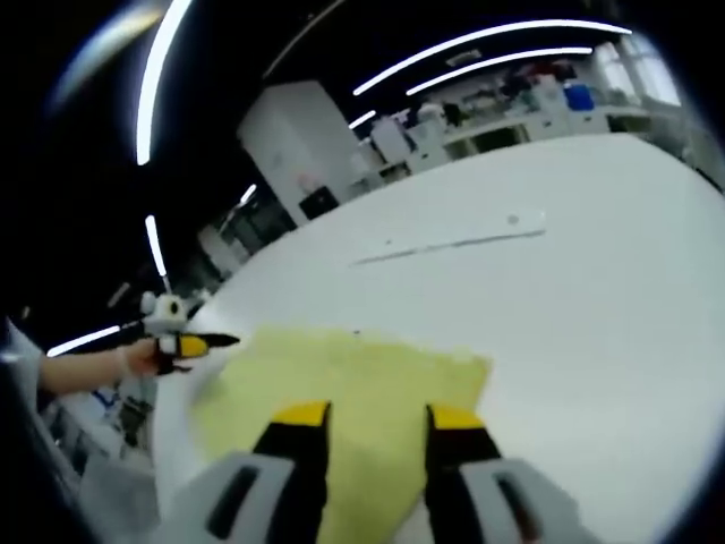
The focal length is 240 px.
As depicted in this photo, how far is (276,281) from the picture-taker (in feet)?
2.066

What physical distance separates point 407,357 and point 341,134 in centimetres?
333.7

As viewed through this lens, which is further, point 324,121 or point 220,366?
point 324,121

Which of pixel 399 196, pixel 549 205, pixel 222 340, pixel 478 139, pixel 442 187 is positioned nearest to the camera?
pixel 549 205

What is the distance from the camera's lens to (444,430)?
0.272 ft

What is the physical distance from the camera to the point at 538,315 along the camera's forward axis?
0.147 m

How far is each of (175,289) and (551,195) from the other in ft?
20.379

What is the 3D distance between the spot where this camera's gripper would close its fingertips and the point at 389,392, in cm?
4.1

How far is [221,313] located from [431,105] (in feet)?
14.800

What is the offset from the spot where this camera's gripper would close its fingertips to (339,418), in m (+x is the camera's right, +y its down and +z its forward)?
(-0.038, 0.041, 0.037)

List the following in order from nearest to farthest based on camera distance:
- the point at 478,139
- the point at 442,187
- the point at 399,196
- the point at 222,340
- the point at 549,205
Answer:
the point at 549,205 → the point at 222,340 → the point at 442,187 → the point at 399,196 → the point at 478,139

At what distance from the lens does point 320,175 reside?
2426 millimetres

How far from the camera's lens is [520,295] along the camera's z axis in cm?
17.1

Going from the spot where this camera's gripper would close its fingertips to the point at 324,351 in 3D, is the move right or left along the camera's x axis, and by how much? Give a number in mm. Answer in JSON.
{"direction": "left", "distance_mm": 64}

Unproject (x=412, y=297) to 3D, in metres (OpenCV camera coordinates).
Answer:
(0.042, 0.003, 0.249)

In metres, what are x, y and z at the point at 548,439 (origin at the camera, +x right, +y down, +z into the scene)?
(0.093, 0.077, 0.083)

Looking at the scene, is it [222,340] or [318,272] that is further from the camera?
[318,272]

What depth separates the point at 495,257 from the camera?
22.6cm

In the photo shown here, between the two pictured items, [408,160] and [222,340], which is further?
[408,160]

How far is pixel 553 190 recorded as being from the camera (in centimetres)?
26.2

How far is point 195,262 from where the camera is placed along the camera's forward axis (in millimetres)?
4462

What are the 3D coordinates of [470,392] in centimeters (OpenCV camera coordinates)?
(6.2, 6.2, 13.3)

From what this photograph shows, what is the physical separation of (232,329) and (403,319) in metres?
0.484

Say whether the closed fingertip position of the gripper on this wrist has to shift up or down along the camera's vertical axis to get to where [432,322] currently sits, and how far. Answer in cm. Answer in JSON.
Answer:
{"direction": "up", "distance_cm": 3.0}

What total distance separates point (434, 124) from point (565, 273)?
7.425 ft

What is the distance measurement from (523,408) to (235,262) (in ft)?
20.313

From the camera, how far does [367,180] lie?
8.758 feet
